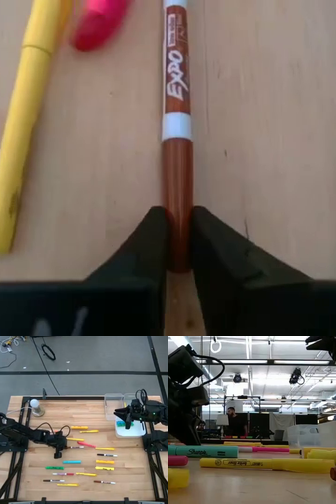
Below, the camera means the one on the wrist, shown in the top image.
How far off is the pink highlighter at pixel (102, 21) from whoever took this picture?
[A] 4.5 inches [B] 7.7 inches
[A]
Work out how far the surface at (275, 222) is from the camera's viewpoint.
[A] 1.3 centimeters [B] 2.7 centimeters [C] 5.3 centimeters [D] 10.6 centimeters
[D]
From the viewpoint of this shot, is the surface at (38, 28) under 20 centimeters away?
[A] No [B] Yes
[B]
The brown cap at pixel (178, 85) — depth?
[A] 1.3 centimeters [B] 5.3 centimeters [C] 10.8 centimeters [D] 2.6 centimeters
[C]
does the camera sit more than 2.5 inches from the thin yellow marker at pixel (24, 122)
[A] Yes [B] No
[A]
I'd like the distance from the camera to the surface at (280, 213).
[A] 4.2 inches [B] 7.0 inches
[A]
